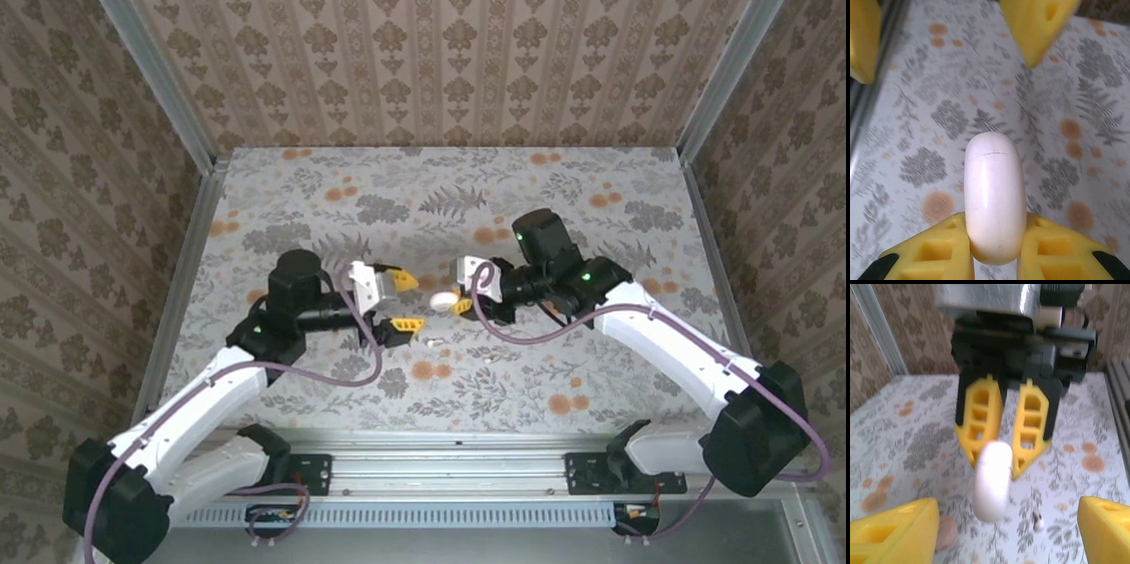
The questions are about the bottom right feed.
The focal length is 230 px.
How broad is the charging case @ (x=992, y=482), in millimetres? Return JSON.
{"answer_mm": 20}
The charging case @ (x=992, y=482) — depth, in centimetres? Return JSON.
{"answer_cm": 11.8}
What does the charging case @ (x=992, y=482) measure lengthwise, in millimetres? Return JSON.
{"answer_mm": 46}
